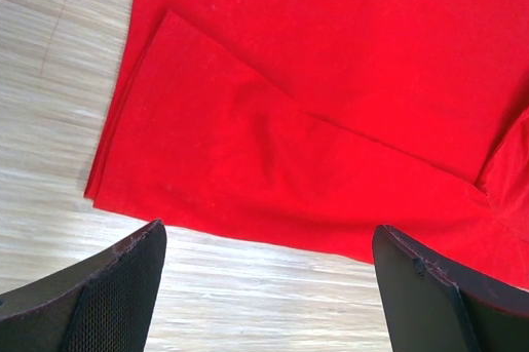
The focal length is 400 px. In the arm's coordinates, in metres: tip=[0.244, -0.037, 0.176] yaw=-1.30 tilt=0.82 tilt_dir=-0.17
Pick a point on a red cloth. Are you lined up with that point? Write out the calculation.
Red cloth: at (325, 83)
Spot straight below the gripper: (182, 172)
Offset right in the image ≈ 0.119 m
Offset up in the image ≈ 0.068 m
Image right, in the arm's axes = (cos(yaw), sin(yaw)) = (cos(-1.30), sin(-1.30)) = (0.267, -0.964)
Image up, in the arm's axes = (-sin(yaw), cos(yaw)) = (0.964, 0.267)
Move = offset right × image right + offset up × image up = 0.119 × (0.267, -0.964) + 0.068 × (0.964, 0.267) = (0.097, -0.097) m
New position = tip + move = (0.244, -0.037) + (0.097, -0.097) = (0.341, -0.134) m
Length of the move = √(0.097² + (-0.097)²) = 0.137 m
Lined up (within 0.02 m)? 0.137 ≥ 0.02, so no
